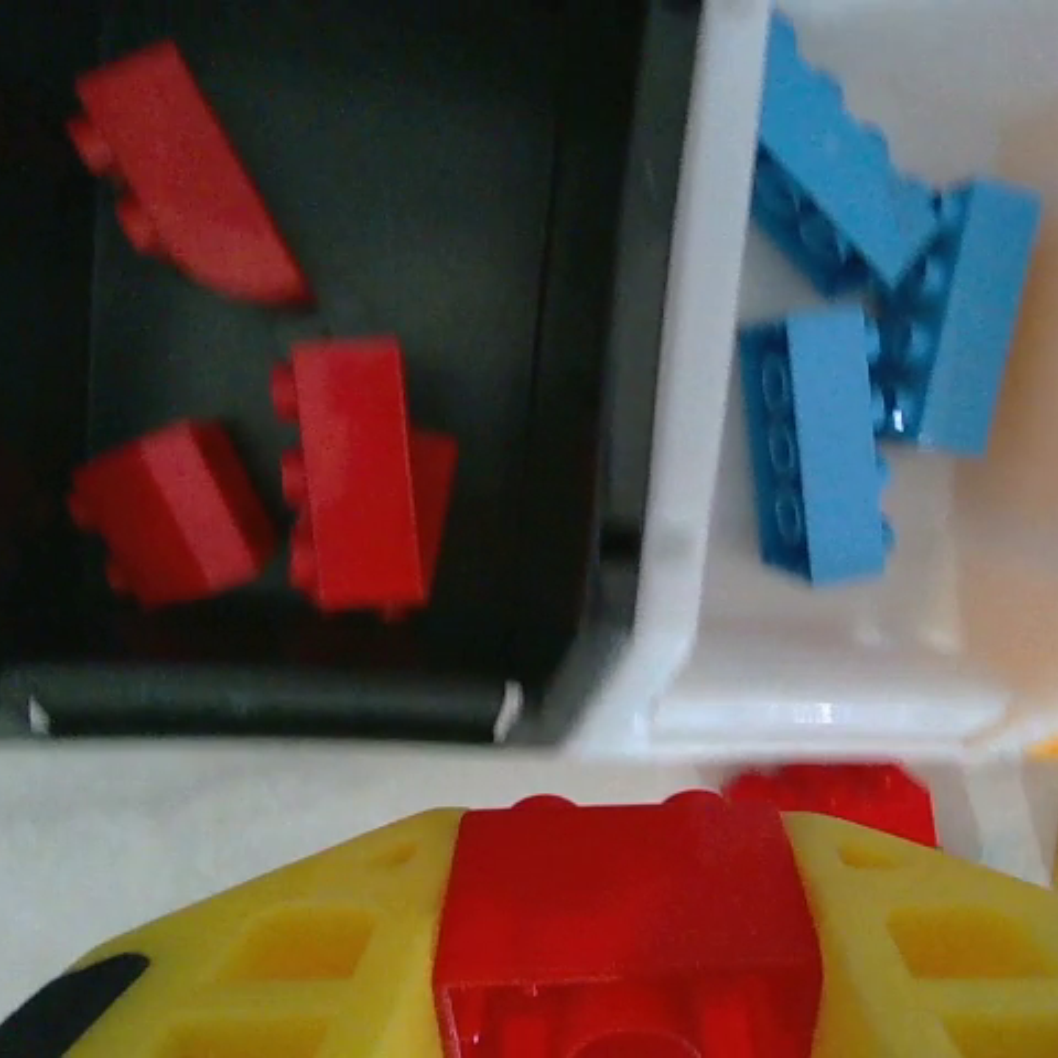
Prompt: right or left: where does the white bin seen at 1043,594 have to go to get to the red lego seen at 190,208?
Response: left

Prompt: At a 12 millimetres opening, is the red lego seen at 190,208 too wide for the gripper fingers? Write 1 for yes and 0 for no.
Response: 1

Prompt: Does the red studded plastic brick seen at 177,512 measure more than 20 millimetres in width? Write 1 for yes and 0 for no.
Response: 1

Prompt: Looking through the camera, how would the blue lego seen at 818,468 have to move, left/right, up/down and forward/back, to end up at the red studded plastic brick seen at 177,512?
Response: left 133 millimetres, down 11 millimetres and back 31 millimetres

Prompt: When the red lego seen at 190,208 is moved to the red studded plastic brick seen at 177,512, is the motion up or down in the image?
Response: down

